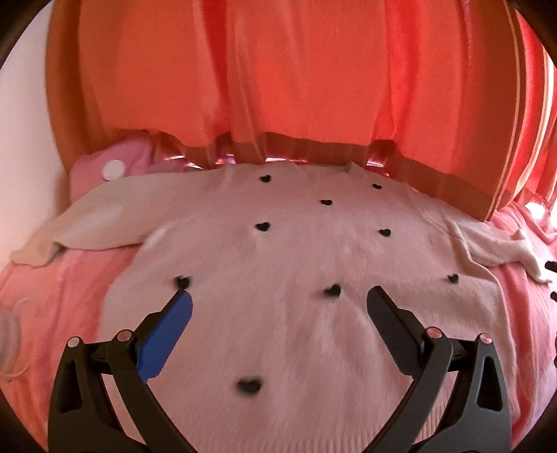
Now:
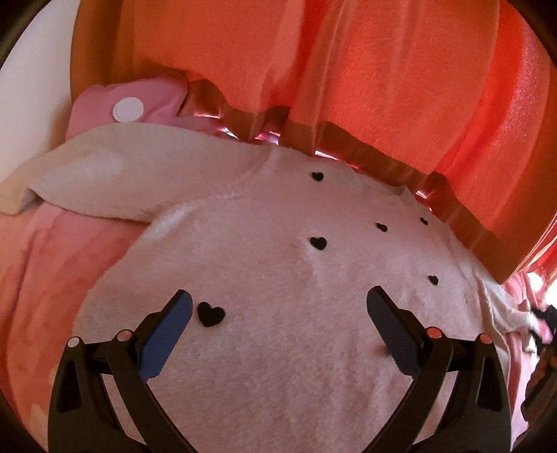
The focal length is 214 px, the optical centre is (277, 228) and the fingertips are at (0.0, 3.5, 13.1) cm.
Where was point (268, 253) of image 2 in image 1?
[228, 245]
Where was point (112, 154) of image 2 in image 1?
[110, 204]
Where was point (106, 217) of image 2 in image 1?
[114, 247]
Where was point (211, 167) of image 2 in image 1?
[182, 195]
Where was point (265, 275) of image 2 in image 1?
[227, 261]
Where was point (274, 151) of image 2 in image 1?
[228, 170]
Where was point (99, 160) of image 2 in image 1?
[102, 211]
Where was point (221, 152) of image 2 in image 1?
[187, 182]
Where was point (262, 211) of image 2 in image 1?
[220, 216]
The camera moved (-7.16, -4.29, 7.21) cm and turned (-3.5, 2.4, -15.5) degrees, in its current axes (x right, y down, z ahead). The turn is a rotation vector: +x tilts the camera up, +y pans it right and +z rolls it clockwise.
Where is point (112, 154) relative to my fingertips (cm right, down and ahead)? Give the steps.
Match in image 1: (110, 204)
Lens distortion: too large to triangulate
Depth ~ 20.9 cm
Right of the camera ~ -21.8 cm
Down from the camera ~ -9.8 cm
From the fingertips = (right, down, depth) - fingertips = (-21.8, -9.8, 20.9) - (0.0, 3.5, 13.1) = (-21.8, -13.3, 7.8) cm
Would closing now pinch that exact spot? no
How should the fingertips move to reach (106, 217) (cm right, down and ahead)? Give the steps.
Match in image 1: (114, 247)
Lens distortion: too large to triangulate
Depth ~ 17.6 cm
Right of the camera ~ -18.5 cm
Down from the camera ~ -1.2 cm
From the fingertips = (right, down, depth) - fingertips = (-18.5, -1.2, 17.6) - (0.0, 3.5, 13.1) = (-18.5, -4.7, 4.5) cm
Would closing now pinch that exact spot? no
